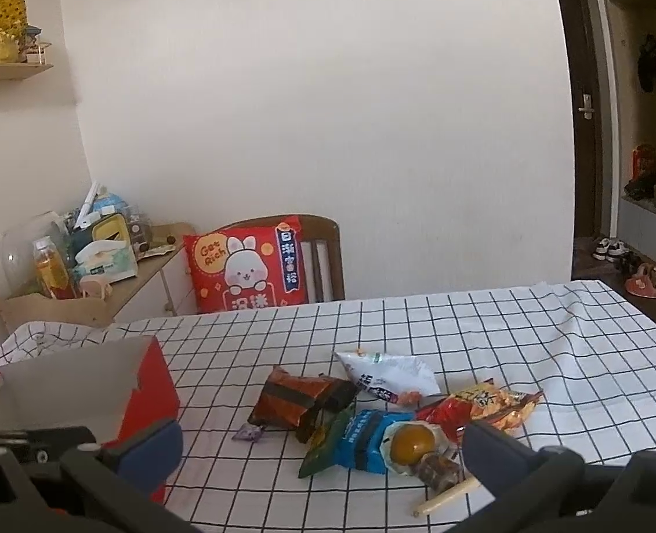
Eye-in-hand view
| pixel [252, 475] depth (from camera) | 0.41m |
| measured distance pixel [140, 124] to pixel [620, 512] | 1.47m |
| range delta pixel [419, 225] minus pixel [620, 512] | 1.29m |
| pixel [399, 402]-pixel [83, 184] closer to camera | Pixel [399, 402] |
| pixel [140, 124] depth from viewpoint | 1.27m |
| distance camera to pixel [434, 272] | 1.39m |
